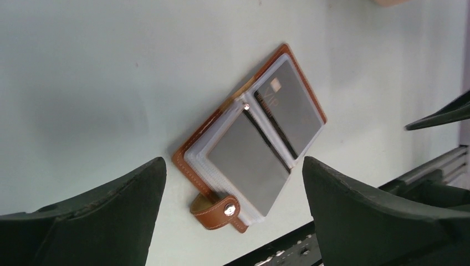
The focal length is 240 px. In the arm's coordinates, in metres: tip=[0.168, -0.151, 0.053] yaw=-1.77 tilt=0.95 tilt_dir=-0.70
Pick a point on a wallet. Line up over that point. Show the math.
Wallet: pixel (237, 158)
Where the gripper would land: (208, 154)
Gap right in the picture: about 0.026 m
Gap up in the picture: about -0.006 m
Picture right, in the arm's axes = (cos(yaw), sin(yaw)) = (cos(-1.77), sin(-1.77)) = (-0.198, -0.980)
Picture up, in the arm's axes = (-sin(yaw), cos(yaw)) = (0.980, -0.198)
Move = gap right * picture right + gap up * picture up = 0.026 * (-0.198, -0.980) + (-0.006) * (0.980, -0.198) = (-0.011, -0.024) m
Target = tip + move = (0.168, -0.151) + (-0.011, -0.024) = (0.157, -0.175) m
Length of the move = sqrt((-0.011)^2 + (-0.024)^2) = 0.026 m
Lined up before the move (within 0.02 m)? 0.026 >= 0.02, so no
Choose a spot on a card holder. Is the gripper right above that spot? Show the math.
Card holder: pixel (216, 210)
Where the gripper would land: (208, 154)
Gap right in the picture: about 0.006 m
Gap up in the picture: about -0.045 m
Picture right, in the arm's axes = (cos(yaw), sin(yaw)) = (cos(-1.77), sin(-1.77)) = (-0.198, -0.980)
Picture up, in the arm's axes = (-sin(yaw), cos(yaw)) = (0.980, -0.198)
Move = gap right * picture right + gap up * picture up = 0.006 * (-0.198, -0.980) + (-0.045) * (0.980, -0.198) = (-0.045, 0.003) m
Target = tip + move = (0.168, -0.151) + (-0.045, 0.003) = (0.123, -0.148) m
Length of the move = sqrt((-0.045)^2 + 0.003^2) = 0.045 m
Lined up (within 0.02 m)? 0.045 >= 0.02, so no
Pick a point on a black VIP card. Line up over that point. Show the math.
Black VIP card: pixel (281, 96)
Where the gripper would land: (208, 154)
Gap right in the picture: about 0.080 m
Gap up in the picture: about 0.046 m
Picture right, in the arm's axes = (cos(yaw), sin(yaw)) = (cos(-1.77), sin(-1.77)) = (-0.198, -0.980)
Picture up, in the arm's axes = (-sin(yaw), cos(yaw)) = (0.980, -0.198)
Move = gap right * picture right + gap up * picture up = 0.080 * (-0.198, -0.980) + 0.046 * (0.980, -0.198) = (0.029, -0.088) m
Target = tip + move = (0.168, -0.151) + (0.029, -0.088) = (0.197, -0.239) m
Length of the move = sqrt(0.029^2 + (-0.088)^2) = 0.093 m
Lined up before the move (within 0.02 m)? 0.093 >= 0.02, so no
